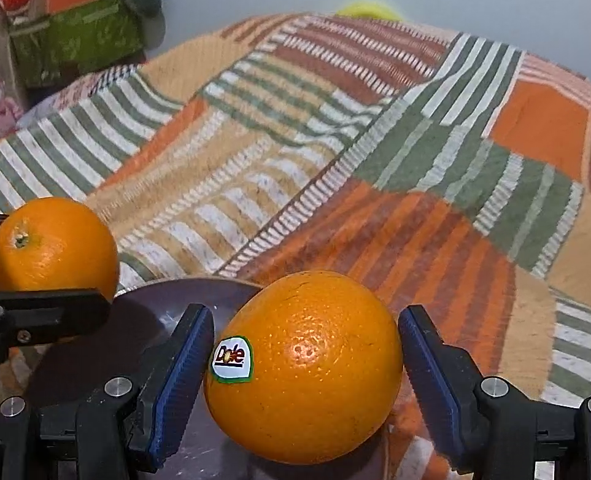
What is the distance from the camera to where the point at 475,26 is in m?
0.924

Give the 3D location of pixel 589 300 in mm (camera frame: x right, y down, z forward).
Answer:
(260, 58, 260)

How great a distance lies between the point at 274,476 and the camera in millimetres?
156

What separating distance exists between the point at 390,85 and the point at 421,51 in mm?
90

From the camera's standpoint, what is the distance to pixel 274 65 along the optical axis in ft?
1.304

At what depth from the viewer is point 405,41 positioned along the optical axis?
0.441 m

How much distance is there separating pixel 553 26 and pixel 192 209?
3.826 feet

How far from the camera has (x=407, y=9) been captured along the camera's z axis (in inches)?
38.58

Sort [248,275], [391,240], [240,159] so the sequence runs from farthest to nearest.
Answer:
[240,159] → [391,240] → [248,275]

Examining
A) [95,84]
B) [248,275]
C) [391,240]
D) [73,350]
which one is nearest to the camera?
[73,350]

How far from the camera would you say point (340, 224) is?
0.262 m

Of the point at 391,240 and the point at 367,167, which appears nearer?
the point at 391,240

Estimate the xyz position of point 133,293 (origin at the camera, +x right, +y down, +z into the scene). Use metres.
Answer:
(-0.099, 0.033, 0.217)

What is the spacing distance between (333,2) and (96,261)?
122.2 centimetres

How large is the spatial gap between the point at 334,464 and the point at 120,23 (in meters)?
1.616

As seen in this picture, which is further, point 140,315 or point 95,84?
point 95,84

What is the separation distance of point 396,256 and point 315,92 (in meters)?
0.215

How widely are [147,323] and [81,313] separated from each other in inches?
3.71

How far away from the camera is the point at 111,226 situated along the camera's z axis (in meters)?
0.278

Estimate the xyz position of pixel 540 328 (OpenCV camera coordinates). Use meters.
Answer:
(0.159, 0.060, 0.205)

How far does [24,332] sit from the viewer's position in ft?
0.306

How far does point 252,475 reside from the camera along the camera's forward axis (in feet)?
0.515

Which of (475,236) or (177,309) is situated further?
(475,236)
